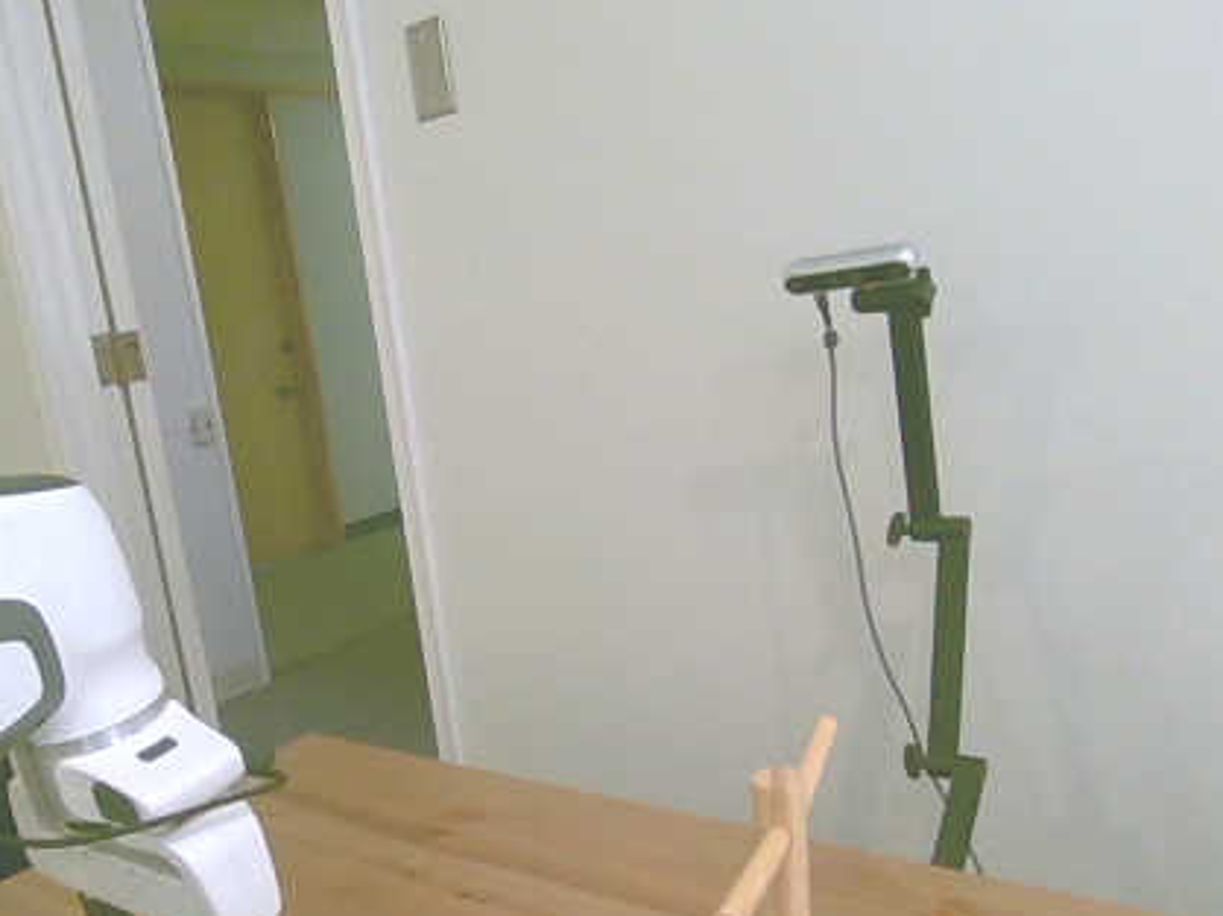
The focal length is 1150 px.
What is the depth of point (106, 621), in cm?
58.7
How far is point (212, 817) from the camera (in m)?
0.594
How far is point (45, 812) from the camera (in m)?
0.613
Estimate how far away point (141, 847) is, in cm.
62.3
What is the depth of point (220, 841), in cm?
59.0
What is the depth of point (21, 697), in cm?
54.1
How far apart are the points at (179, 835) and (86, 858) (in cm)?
11.8
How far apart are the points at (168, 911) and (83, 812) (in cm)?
7.5
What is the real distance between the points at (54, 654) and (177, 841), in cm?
11.1
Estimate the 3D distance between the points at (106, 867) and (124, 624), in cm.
15.2
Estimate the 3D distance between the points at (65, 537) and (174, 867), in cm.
18.2
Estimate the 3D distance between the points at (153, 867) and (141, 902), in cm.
3.7
